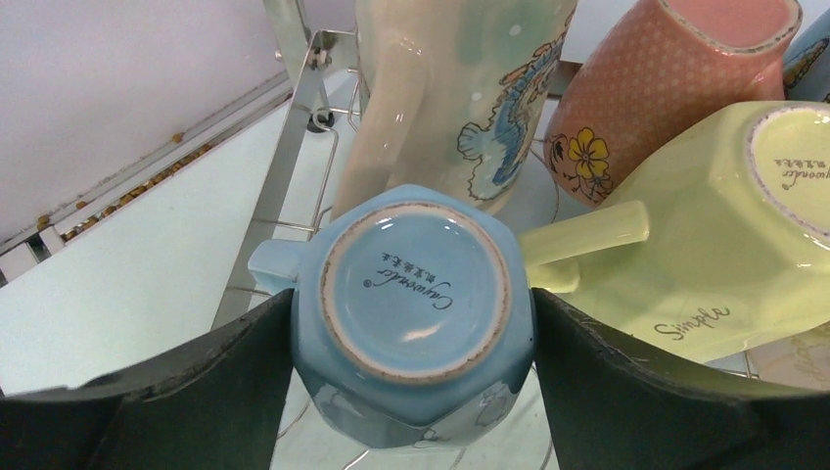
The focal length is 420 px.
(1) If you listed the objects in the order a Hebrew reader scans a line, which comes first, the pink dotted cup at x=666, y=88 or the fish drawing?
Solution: the pink dotted cup
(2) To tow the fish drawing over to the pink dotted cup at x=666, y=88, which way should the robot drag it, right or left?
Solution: right
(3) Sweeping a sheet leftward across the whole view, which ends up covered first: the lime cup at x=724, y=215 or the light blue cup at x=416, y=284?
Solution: the lime cup
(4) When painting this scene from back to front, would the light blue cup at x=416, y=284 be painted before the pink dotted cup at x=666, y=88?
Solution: no
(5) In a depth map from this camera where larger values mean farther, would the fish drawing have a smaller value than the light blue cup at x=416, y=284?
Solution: no
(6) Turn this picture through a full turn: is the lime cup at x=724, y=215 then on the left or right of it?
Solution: right
